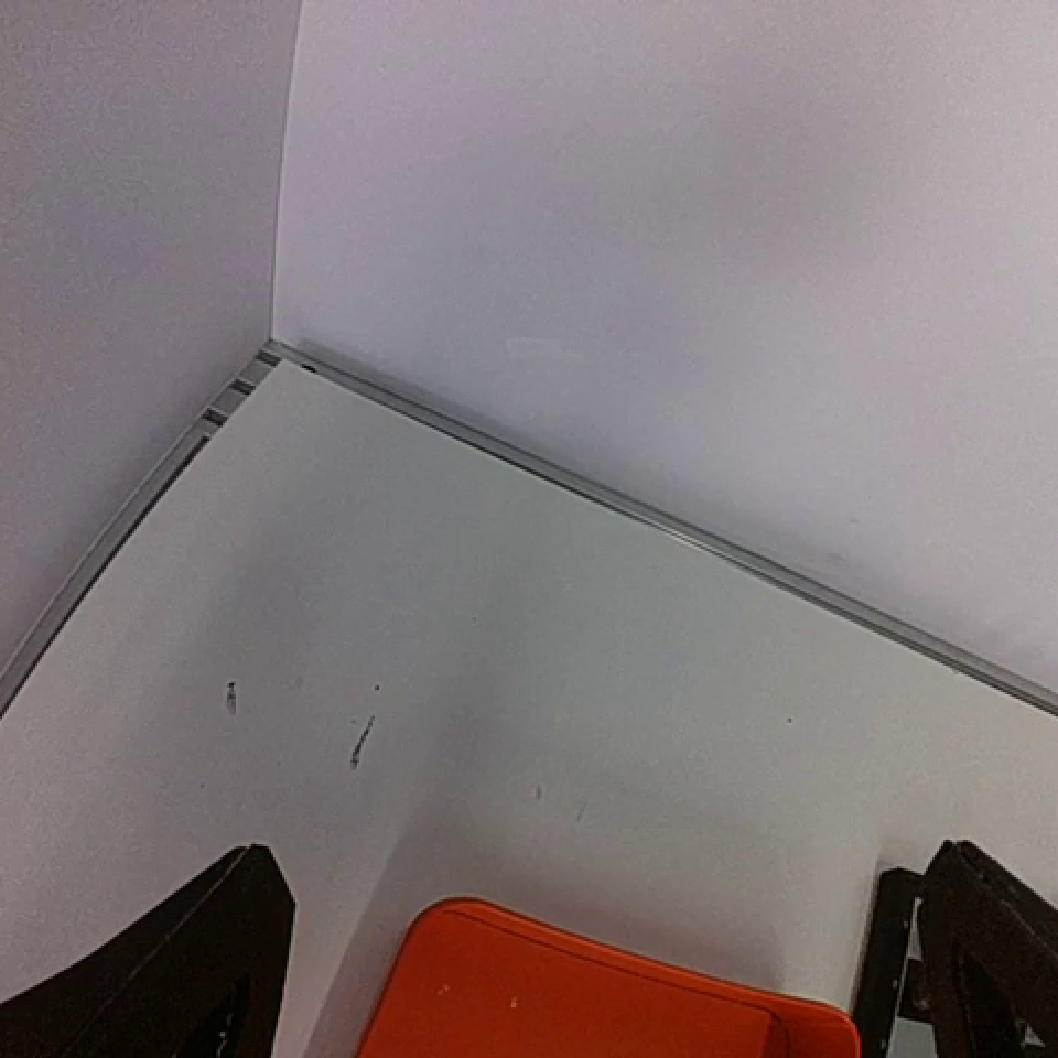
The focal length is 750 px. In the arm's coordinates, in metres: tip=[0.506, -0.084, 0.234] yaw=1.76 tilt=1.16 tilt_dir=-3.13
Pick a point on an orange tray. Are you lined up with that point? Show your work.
Orange tray: pixel (488, 981)
Where the gripper would land if lowered vertically: (400, 976)
Gap right in the picture ≈ 0.036 m
Gap up in the picture ≈ 0.002 m
Picture right, in the arm's axes = (cos(yaw), sin(yaw)) = (cos(1.76), sin(1.76)) = (-0.188, 0.982)
Picture up, in the arm's axes = (-sin(yaw), cos(yaw)) = (-0.982, -0.188)
Move = gap right · picture right + gap up · picture up = 0.036 · (-0.188, 0.982) + 0.002 · (-0.982, -0.188) = (-0.009, 0.035) m
Target = tip + move = (0.506, -0.084) + (-0.009, 0.035) = (0.497, -0.049) m
Length of the move = √((-0.009)² + 0.035²) = 0.036 m
Lined up (within 0.02 m)? 0.036 ≥ 0.02, so no
